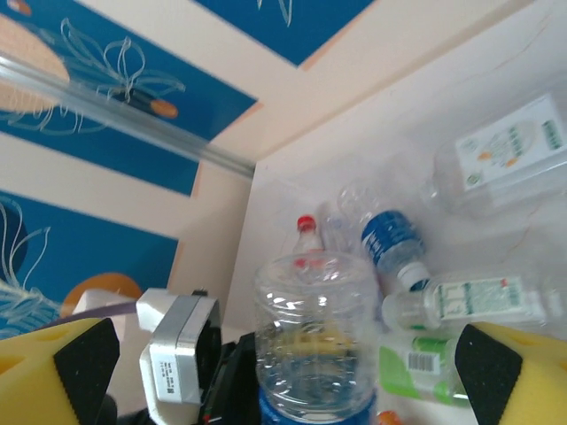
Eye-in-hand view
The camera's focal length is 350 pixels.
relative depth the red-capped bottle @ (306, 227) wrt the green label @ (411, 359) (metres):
0.24
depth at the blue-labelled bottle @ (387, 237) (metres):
0.39
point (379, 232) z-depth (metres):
0.40
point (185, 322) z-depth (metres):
0.17
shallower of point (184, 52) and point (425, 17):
point (425, 17)
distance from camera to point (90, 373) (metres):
0.08
